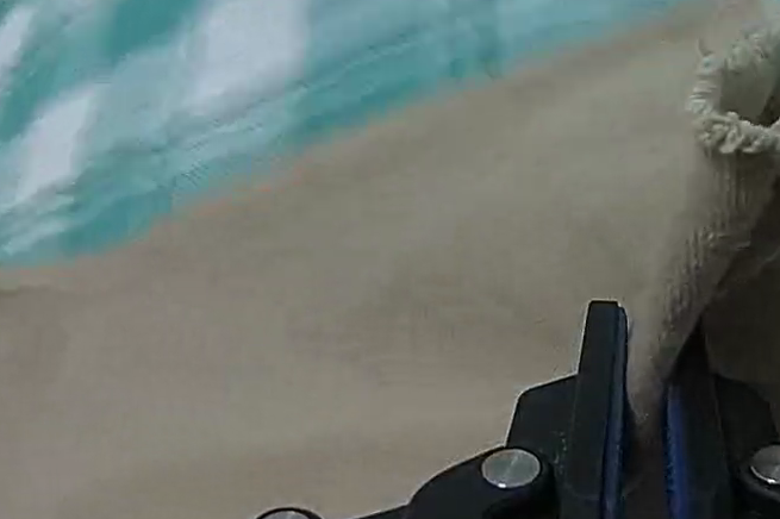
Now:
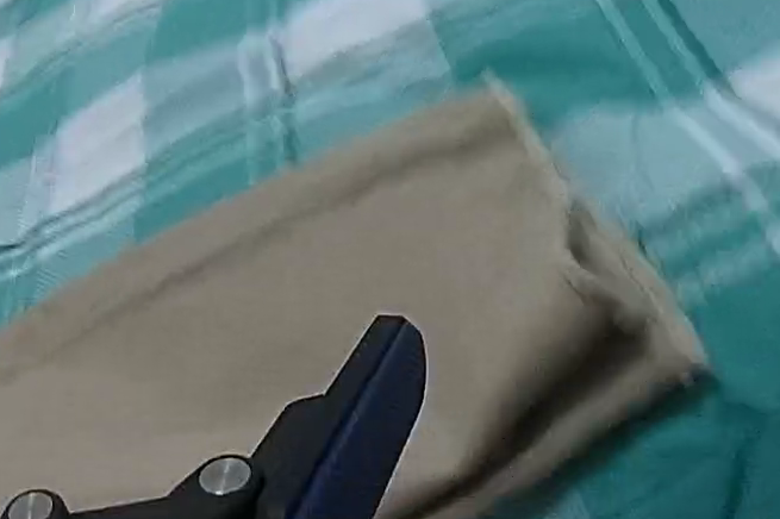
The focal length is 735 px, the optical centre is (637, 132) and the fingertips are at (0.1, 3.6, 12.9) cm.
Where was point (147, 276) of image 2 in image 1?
[305, 196]
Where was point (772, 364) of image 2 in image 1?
out of view
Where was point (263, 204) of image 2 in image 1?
[454, 122]
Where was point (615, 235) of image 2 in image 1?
out of view
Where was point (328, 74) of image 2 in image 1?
out of view
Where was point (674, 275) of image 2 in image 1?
out of view
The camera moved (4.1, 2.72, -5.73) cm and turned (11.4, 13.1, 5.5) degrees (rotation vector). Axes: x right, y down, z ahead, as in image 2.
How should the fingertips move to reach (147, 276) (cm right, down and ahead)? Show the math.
Same point in image 1: (305, 196)
Lens distortion: too large to triangulate
Depth by eye: about 24.4 cm
Right of the camera: about -19.8 cm
Down from the camera: about 5.8 cm
Offset = (right, down, depth) - fingertips = (-19.8, 5.8, 24.4) - (0.1, 3.6, 12.9) = (-19.9, 2.2, 11.5) cm
Is that point where the fingertips would close? no
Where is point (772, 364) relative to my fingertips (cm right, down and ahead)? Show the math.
Same point in image 1: out of view, so can't triangulate
Depth by eye: about 17.7 cm
Right of the camera: about 3.4 cm
Down from the camera: about 5.9 cm
Offset = (right, down, depth) - fingertips = (3.4, 5.9, 17.7) - (0.1, 3.6, 12.9) = (3.3, 2.3, 4.8) cm
Is that point where the fingertips would close? no
